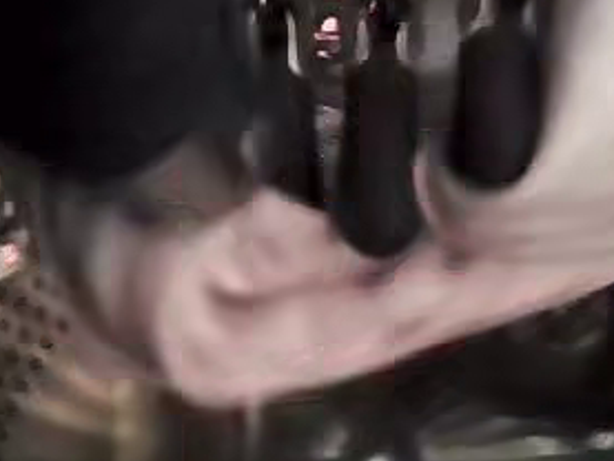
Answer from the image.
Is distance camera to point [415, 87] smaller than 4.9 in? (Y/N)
Y
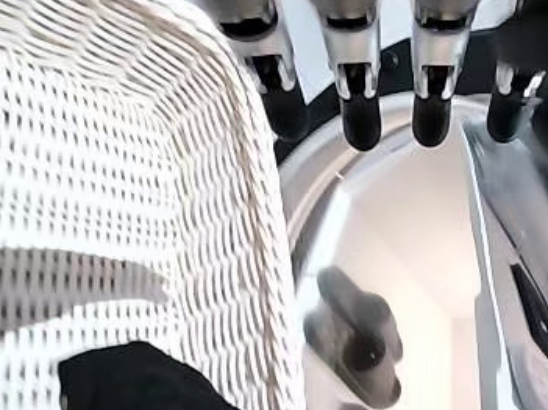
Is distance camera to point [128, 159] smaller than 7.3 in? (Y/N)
N
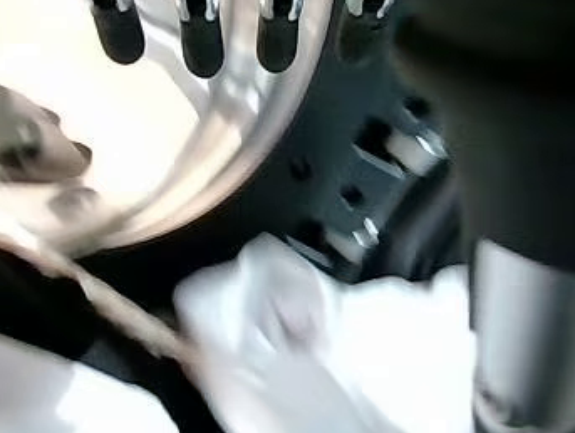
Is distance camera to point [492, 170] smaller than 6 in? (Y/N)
Y
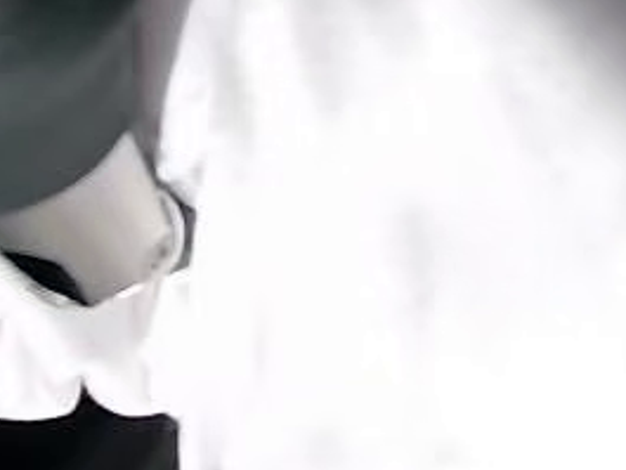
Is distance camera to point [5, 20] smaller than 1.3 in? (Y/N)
N
